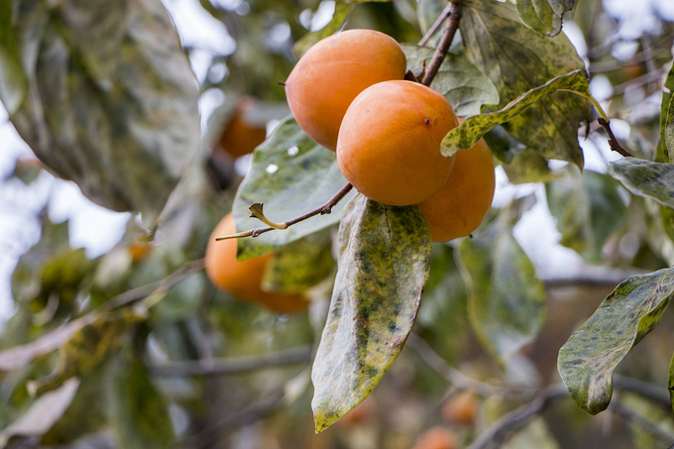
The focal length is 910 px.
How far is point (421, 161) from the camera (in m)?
0.448
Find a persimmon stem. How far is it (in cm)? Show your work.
Pixel: (288, 222)
Endpoints: (216, 240), (352, 187)
Size in the image = √((352 - 216)² + (240 - 187)²) = 146 px
Physical size ≈ 7.8 cm
Depth = focal length · physical size / size in the image = 910 · 7.8 / 146 = 48.6 cm
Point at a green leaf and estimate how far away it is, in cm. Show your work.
Pixel: (369, 302)
Endpoints: (325, 427), (398, 207)
Size in the image = √((398 - 325)² + (427 - 207)²) = 232 px
Physical size ≈ 12.1 cm
Depth = focal length · physical size / size in the image = 910 · 12.1 / 232 = 47.5 cm
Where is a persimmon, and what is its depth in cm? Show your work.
Pixel: (395, 142)
Endpoints: (385, 203), (408, 81)
Size in the image = √((408 - 385)² + (203 - 81)²) = 124 px
Physical size ≈ 6.1 cm
Depth = focal length · physical size / size in the image = 910 · 6.1 / 124 = 44.8 cm
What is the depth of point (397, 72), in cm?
48.9
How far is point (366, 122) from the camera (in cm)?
44.5
